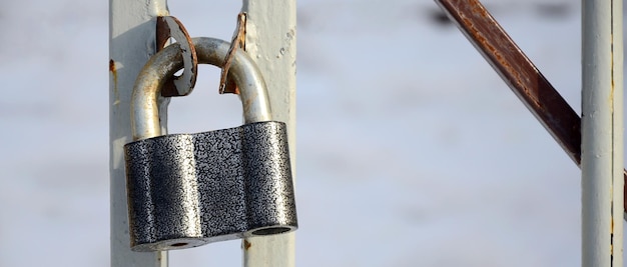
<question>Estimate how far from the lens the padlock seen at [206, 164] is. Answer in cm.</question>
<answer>about 76.8 cm</answer>
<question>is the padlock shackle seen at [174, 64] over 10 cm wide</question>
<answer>nope</answer>
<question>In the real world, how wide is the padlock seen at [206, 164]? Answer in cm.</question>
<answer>about 8.2 cm</answer>
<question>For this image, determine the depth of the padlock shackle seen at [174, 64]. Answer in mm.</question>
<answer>about 790 mm</answer>
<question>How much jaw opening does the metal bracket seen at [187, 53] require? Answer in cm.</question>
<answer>about 2.0 cm</answer>
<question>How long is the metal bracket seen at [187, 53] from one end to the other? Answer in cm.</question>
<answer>about 4.2 cm</answer>
